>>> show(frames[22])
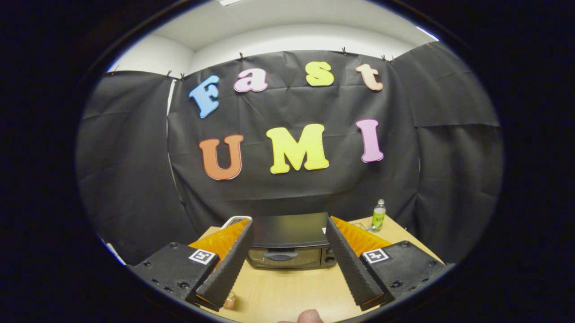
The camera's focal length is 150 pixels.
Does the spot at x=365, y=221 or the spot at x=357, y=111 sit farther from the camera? It's the spot at x=357, y=111.
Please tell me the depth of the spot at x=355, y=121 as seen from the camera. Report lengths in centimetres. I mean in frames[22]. The camera is 83.2 centimetres from the spot at x=355, y=121.
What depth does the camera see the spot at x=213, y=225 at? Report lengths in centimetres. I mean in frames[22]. Around 85.0 centimetres.
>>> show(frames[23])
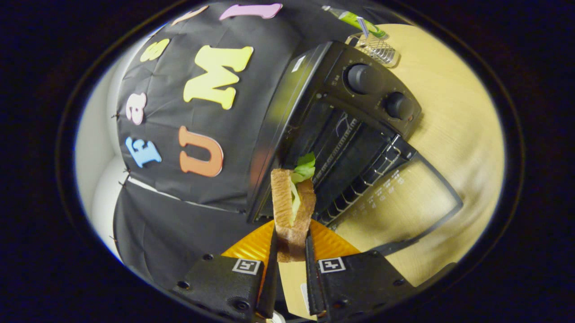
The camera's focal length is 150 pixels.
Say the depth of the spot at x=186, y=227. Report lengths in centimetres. About 75.7 centimetres from the camera.
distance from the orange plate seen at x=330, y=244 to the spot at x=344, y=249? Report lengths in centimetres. ~1.2 centimetres
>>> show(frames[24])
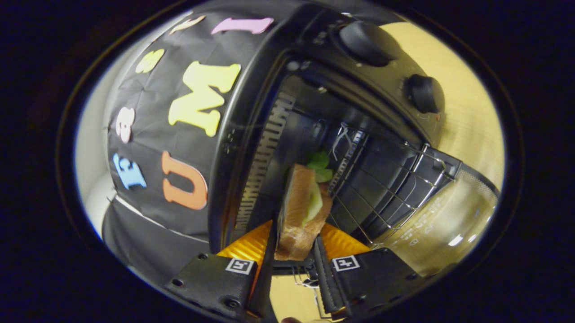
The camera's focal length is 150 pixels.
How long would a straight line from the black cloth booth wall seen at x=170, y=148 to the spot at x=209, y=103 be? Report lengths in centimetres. Close to 30.4 centimetres.
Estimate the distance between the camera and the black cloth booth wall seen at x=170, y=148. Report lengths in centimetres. Roughly 50.7 centimetres.
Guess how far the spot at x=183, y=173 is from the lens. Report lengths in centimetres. Estimated at 54.8 centimetres.
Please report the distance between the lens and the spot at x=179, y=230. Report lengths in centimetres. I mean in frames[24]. Depth: 65.6 centimetres.
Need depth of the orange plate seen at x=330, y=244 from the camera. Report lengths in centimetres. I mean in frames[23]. Roughly 8.8 centimetres.
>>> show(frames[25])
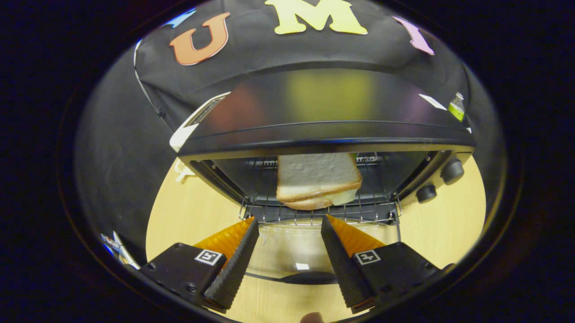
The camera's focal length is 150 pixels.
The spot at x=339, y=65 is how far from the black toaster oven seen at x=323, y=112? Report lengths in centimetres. About 46.2 centimetres, straight-line.
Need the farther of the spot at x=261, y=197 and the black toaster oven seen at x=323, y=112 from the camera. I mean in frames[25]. I think the spot at x=261, y=197.
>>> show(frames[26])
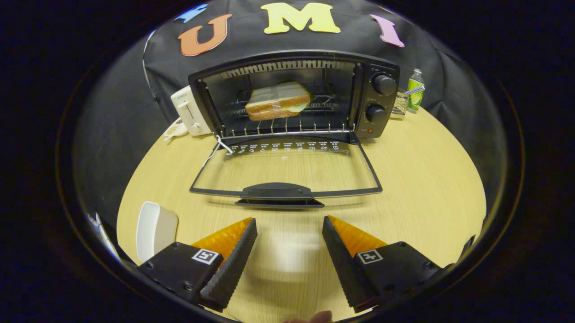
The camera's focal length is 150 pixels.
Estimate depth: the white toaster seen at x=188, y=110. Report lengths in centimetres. I'd estimate 24.4 centimetres.
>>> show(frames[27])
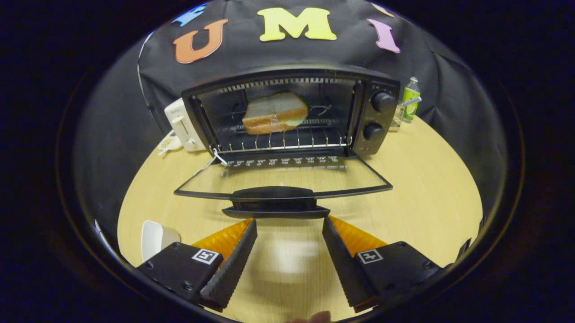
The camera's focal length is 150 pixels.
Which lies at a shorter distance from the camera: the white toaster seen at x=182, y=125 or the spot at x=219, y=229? The nearer one is the spot at x=219, y=229.
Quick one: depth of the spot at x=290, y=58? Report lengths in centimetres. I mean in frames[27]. The spot at x=290, y=58 sits about 44.5 centimetres away.
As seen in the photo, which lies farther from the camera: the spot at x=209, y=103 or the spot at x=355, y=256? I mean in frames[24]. The spot at x=209, y=103 sits farther back.
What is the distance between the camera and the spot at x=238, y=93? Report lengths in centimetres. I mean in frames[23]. The depth is 51.4 centimetres.
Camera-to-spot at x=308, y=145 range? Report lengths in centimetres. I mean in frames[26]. Depth: 26.1 centimetres.
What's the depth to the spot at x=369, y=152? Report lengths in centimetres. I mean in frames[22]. 82.2 centimetres, roughly.
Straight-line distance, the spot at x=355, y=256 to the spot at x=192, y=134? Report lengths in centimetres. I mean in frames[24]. That's roughly 66.2 centimetres.
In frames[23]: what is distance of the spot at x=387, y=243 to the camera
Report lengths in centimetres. Around 16.7 centimetres.
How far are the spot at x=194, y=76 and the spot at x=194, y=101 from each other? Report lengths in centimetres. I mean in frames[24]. Roughly 15.0 centimetres.
